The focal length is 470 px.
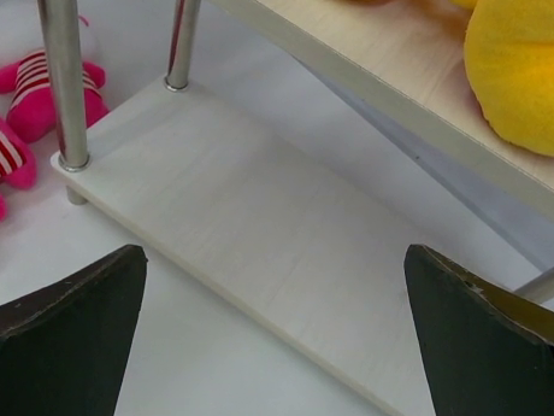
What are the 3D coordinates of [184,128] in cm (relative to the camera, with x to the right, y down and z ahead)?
(-10.3, -8.9, 52.7)

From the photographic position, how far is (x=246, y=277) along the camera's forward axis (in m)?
0.45

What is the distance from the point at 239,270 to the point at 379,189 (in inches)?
10.76

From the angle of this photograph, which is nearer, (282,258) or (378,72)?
(378,72)

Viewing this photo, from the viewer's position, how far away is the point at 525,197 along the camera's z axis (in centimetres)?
21.2

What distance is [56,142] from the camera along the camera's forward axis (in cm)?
54.7

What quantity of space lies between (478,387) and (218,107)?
19.70 inches

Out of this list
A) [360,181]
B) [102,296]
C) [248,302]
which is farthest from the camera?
[360,181]

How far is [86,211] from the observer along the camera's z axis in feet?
1.68

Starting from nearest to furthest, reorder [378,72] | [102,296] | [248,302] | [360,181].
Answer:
[102,296] < [378,72] < [248,302] < [360,181]

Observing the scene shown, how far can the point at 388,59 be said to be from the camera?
21.9 centimetres

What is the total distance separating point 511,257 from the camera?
647mm

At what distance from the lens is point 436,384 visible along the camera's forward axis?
4.75 inches

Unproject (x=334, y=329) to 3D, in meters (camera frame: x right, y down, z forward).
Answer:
(0.054, 0.115, 0.450)

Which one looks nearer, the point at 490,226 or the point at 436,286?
the point at 436,286

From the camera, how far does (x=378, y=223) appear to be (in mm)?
531

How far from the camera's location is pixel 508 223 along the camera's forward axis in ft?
2.19

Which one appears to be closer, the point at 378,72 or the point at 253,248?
the point at 378,72

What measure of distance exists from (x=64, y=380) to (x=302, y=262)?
389 mm

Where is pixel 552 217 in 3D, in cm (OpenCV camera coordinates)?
(12.5, 0.4, 21.1)

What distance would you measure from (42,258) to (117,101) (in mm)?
229

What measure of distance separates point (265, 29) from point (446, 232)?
490 mm

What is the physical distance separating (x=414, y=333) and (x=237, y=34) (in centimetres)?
52.0
